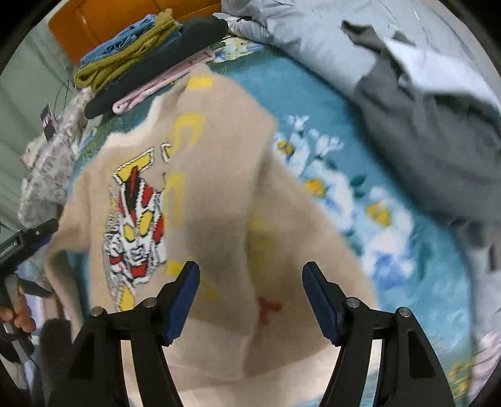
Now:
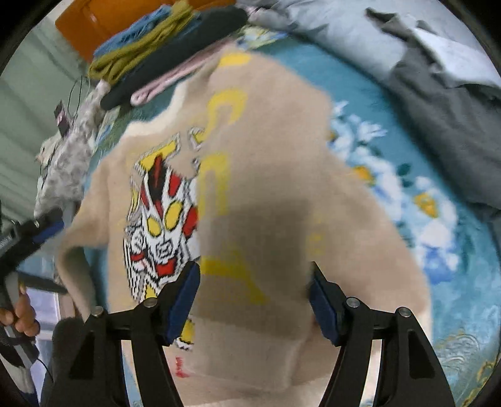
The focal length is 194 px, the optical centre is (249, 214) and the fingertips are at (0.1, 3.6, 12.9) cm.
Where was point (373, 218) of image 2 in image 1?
[320, 228]
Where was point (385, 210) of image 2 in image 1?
[333, 221]
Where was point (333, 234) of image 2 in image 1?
[280, 243]
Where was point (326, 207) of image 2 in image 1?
[275, 219]
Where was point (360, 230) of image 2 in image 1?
[306, 239]
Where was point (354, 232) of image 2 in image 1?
[300, 241]
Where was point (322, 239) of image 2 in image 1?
[266, 247]
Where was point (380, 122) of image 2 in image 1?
[339, 135]
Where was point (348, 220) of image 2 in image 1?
[296, 230]
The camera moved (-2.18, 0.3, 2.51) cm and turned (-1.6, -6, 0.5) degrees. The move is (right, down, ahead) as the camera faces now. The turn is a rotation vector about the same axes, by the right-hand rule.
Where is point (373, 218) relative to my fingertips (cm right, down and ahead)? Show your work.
Match in image 1: (320, 228)
Lens distortion: too large to triangulate
Depth by eye ≈ 13.6 cm
Right of the camera ≈ 10.3 cm
Down from the camera ≈ 0.3 cm
From the fingertips = (right, down, depth) − fingertips = (10.3, 0.3, 13.6) − (0.1, 3.6, 12.9) = (10.2, -3.3, 0.7) cm
If I closed now, would that point be between the fingertips? no
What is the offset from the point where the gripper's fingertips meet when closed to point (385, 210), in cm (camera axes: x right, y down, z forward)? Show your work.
Match in image 1: (333, 221)
Lens distortion: too large to triangulate
Depth by eye ≈ 13.9 cm
Right of the camera ≈ 12.0 cm
Down from the camera ≈ -0.4 cm
From the fingertips = (right, down, depth) − fingertips = (12.0, -0.4, 13.9) − (0.1, 3.6, 12.9) = (11.9, -4.0, 1.0) cm
If I closed now, would that point be between the fingertips? no
